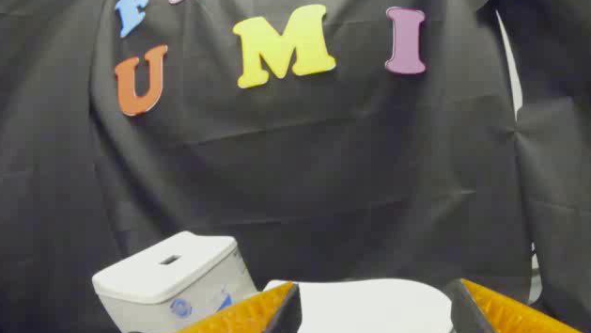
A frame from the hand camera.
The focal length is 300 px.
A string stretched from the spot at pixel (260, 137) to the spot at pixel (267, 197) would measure 28 cm.
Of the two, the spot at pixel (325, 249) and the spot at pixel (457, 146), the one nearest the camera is the spot at pixel (457, 146).
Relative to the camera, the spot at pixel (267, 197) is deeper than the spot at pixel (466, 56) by 37 cm.
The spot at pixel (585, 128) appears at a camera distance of 48 cm.
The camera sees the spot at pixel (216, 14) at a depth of 122 cm.
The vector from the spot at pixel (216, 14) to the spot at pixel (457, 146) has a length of 125 cm.
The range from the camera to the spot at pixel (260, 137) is 123 cm.
